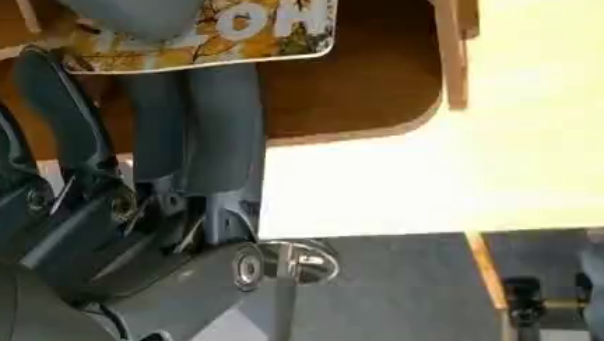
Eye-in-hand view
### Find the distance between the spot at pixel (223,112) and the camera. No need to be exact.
I'd estimate 13 centimetres.

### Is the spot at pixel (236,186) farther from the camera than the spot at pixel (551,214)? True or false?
false

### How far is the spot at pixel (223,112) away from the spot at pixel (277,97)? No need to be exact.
Straight line: 2 centimetres.

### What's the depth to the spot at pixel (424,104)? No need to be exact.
13 centimetres, roughly.

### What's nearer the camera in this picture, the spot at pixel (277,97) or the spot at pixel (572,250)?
The spot at pixel (277,97) is in front.

